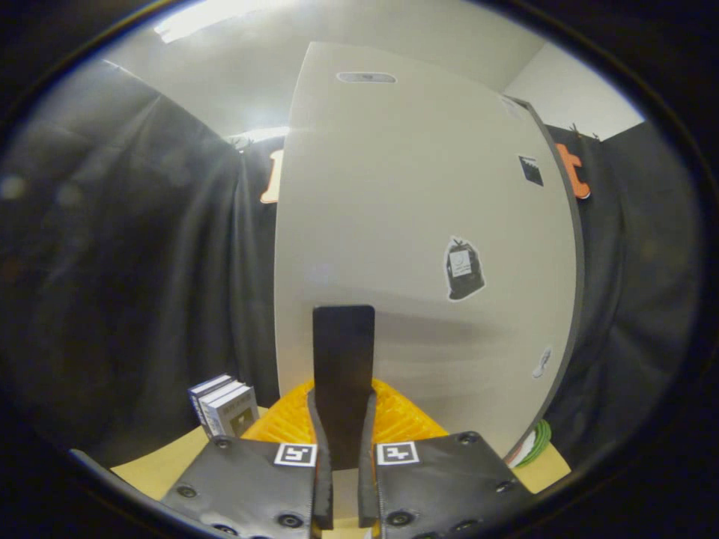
Compute the depth of point column 181, row 214 in camera coordinates.
62.9 cm
How far away from the viewer does point column 243, row 174 sit?
94.7 cm
What's the range from the camera to point column 180, row 241?
62.7 cm
Point column 220, row 192 — depth?
82.4 cm
